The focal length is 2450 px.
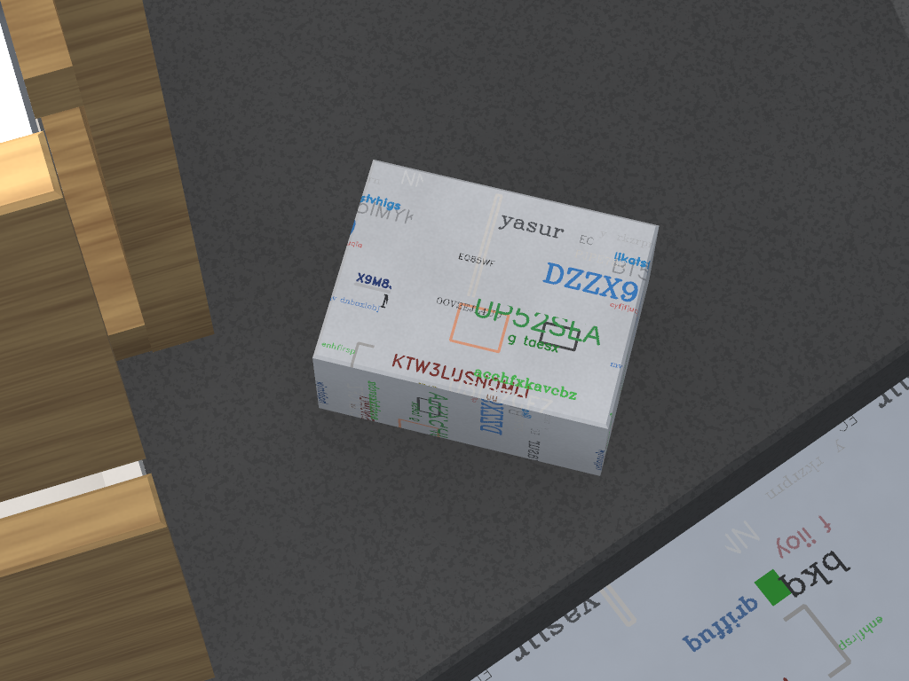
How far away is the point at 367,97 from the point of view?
0.678 meters

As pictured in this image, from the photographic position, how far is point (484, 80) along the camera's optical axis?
68.0 centimetres

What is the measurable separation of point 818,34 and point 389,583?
0.657ft

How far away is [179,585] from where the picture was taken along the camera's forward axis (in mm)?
524

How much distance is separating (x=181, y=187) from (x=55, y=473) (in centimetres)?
12.3

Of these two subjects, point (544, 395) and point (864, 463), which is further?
point (864, 463)

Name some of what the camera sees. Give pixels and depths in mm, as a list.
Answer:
- box (484, 317): 613 mm

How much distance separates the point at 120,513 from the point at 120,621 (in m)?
0.051

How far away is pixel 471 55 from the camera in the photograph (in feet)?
2.242

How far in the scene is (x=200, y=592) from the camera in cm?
62.1

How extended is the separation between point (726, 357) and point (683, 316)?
1.6 centimetres

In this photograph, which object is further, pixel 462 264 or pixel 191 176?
pixel 191 176

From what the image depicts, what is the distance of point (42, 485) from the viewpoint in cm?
46.8

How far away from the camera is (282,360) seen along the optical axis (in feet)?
2.121

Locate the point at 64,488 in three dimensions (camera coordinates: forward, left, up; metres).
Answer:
(0.611, 0.097, -0.037)

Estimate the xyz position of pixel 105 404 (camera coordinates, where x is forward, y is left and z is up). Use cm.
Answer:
(44.3, 6.3, -1.2)

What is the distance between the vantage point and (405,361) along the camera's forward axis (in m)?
0.608

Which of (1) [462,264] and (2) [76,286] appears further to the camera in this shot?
(1) [462,264]
